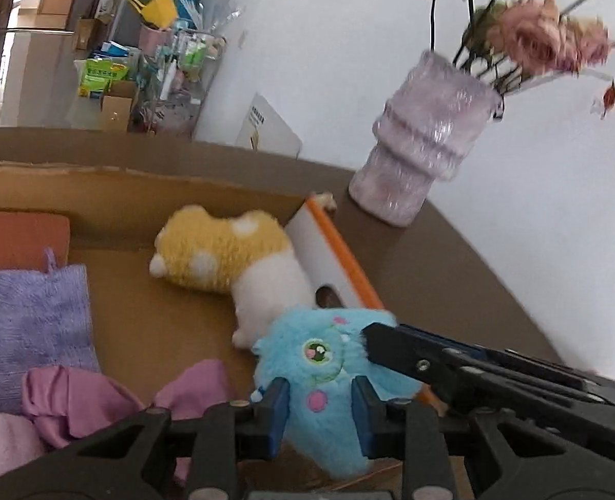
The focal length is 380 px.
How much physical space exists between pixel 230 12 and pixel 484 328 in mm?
1980

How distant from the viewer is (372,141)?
2.921 feet

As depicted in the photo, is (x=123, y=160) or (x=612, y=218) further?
(x=612, y=218)

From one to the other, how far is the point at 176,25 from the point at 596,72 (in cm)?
201.6

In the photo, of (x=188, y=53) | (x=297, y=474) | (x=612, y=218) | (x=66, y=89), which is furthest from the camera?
(x=66, y=89)

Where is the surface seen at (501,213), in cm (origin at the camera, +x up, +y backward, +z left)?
(7.0, -60.7, -33.4)

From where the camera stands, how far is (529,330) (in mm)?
495

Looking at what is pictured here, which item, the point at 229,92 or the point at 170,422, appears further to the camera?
the point at 229,92

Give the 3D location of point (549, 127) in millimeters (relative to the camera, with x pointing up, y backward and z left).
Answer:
(217, -526, -397)

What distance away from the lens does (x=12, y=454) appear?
104 millimetres

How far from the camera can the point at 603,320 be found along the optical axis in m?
0.445

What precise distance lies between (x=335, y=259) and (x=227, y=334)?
96 mm

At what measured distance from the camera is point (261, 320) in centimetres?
23.9

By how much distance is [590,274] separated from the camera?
469 millimetres

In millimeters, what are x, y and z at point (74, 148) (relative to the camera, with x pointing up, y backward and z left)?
(116, -350, 250)

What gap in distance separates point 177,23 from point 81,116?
798 mm

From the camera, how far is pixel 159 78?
175.7 cm

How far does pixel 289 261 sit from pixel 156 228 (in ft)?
0.360

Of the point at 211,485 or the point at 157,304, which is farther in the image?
the point at 157,304

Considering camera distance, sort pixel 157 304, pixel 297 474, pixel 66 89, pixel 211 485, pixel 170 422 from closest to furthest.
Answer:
pixel 211 485 → pixel 170 422 → pixel 297 474 → pixel 157 304 → pixel 66 89

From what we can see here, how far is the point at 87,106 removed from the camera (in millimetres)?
2074

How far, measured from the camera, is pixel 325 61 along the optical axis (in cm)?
106.1

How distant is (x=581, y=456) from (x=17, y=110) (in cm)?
267.4
